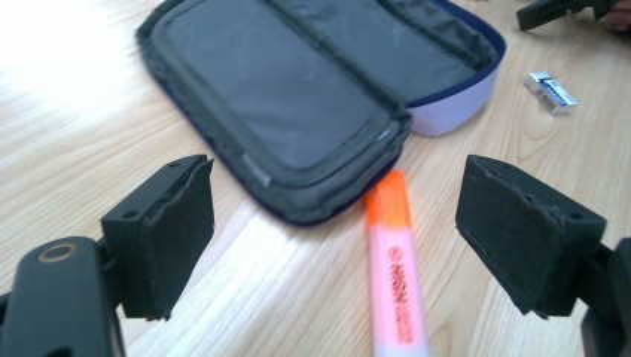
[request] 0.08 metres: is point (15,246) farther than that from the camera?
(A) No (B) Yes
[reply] (B) Yes
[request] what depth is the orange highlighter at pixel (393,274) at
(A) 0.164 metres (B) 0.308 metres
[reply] (A) 0.164 metres
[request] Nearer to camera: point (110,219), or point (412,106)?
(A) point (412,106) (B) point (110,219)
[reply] (B) point (110,219)
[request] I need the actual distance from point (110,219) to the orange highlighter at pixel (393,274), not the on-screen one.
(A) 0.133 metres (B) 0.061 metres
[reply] (A) 0.133 metres
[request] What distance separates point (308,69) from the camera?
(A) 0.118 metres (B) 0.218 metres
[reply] (B) 0.218 metres
